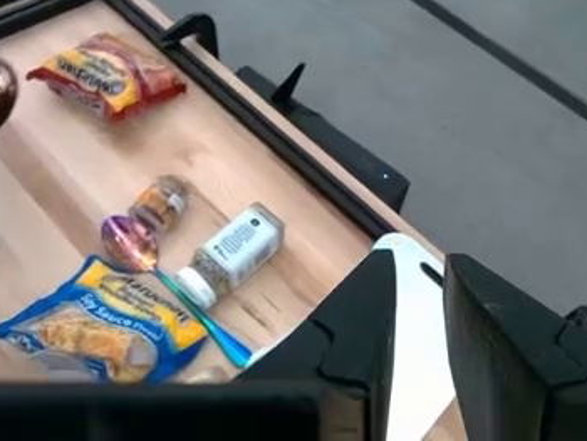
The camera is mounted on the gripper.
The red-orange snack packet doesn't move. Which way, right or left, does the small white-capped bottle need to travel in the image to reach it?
left

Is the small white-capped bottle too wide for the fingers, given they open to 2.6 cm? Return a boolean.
true

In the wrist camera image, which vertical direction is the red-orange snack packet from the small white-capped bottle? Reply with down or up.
up

